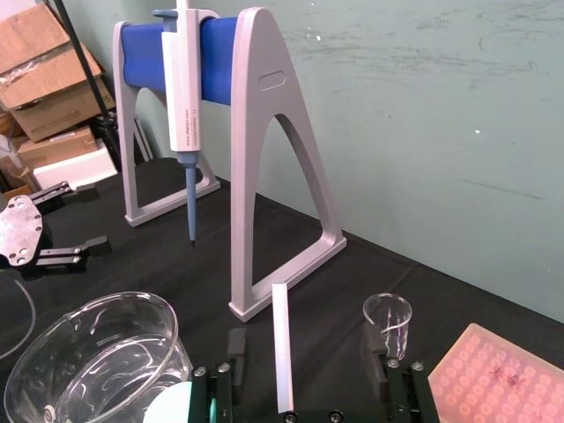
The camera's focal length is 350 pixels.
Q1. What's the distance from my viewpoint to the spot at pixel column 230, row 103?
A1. 30.4 centimeters

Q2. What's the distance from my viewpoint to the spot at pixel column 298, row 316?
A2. 35.9 centimeters

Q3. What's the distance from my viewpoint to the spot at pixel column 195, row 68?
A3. 30.5 centimeters

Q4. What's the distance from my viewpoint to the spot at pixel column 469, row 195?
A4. 60.0 centimeters

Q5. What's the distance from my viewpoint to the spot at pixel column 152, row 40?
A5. 38.5 centimeters

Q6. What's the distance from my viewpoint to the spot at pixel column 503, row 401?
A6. 21.6 centimeters

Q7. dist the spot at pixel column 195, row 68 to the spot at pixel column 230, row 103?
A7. 4.5 centimeters

